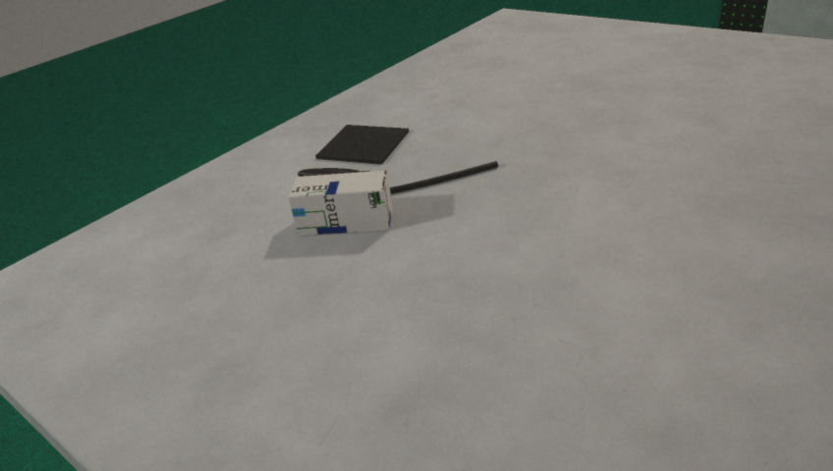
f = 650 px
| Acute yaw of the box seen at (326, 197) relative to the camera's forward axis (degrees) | 83 |
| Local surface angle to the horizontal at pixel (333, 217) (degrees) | 90 |
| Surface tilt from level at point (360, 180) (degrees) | 0 |
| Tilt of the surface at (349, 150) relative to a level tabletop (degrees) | 0 |
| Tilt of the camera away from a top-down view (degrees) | 56 |
